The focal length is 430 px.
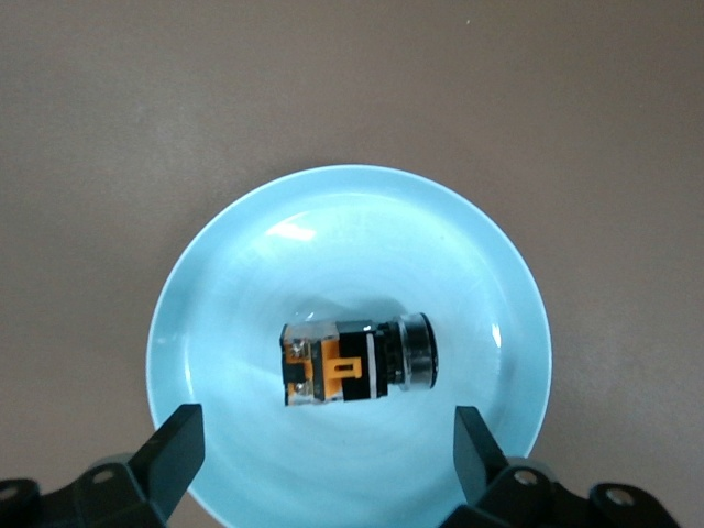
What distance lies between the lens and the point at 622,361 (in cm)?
22.3

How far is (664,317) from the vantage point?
22.4 centimetres

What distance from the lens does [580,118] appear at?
21.6 centimetres

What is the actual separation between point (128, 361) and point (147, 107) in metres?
0.123

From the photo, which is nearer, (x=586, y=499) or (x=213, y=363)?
(x=586, y=499)

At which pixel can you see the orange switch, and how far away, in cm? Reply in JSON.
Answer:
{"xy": [359, 363], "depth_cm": 18.0}

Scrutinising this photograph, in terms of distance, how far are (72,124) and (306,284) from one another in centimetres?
13.4

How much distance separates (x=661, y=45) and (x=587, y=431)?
204 mm

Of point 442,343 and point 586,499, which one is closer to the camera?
point 586,499

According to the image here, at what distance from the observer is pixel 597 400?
22.3cm

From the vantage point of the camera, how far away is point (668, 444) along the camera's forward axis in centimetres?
22.7

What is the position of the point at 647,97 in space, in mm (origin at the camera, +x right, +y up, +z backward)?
(151, 89, -218)

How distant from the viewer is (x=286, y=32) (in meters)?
0.205

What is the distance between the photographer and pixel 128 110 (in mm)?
201

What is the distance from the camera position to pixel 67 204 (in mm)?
201

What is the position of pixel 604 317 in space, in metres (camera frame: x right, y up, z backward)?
(0.130, -0.025, -0.222)

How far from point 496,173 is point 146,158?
17.1 cm
